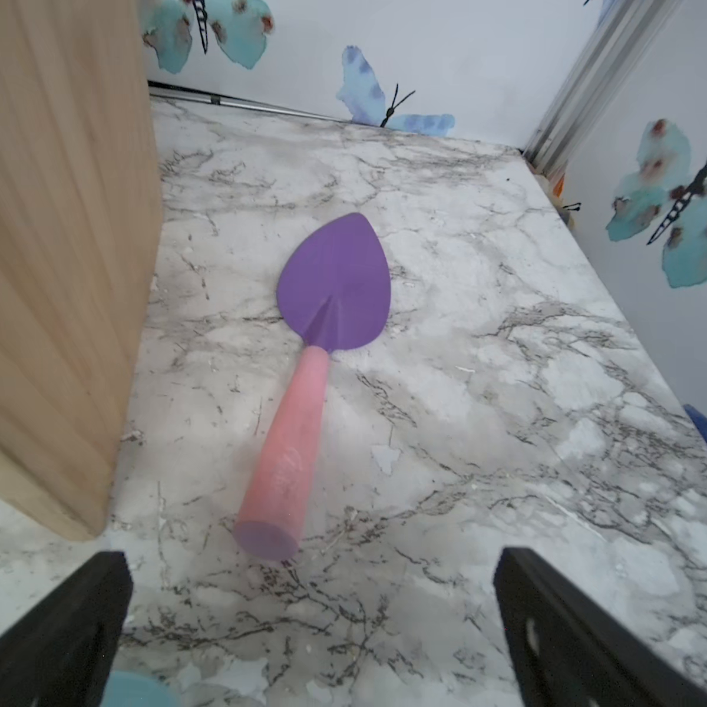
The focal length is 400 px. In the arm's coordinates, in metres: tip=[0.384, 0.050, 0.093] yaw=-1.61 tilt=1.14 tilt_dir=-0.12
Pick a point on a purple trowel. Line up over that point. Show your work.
Purple trowel: pixel (330, 287)
Where the gripper would land: (266, 619)
Gap right in the picture ≈ 0.028 m
Gap up in the picture ≈ 0.169 m
Picture right, in the arm's axes = (cos(yaw), sin(yaw)) = (cos(-1.61), sin(-1.61)) = (-0.039, -0.999)
Picture up, in the arm's axes = (-sin(yaw), cos(yaw)) = (0.999, -0.039)
Move = gap right · picture right + gap up · picture up = 0.028 · (-0.039, -0.999) + 0.169 · (0.999, -0.039) = (0.168, -0.035) m
Target = tip + move = (0.384, 0.050) + (0.168, -0.035) = (0.552, 0.015) m
Length of the move = √(0.168² + (-0.035)²) = 0.172 m
Lined up before the move (within 0.02 m)? 0.172 ≥ 0.02, so no
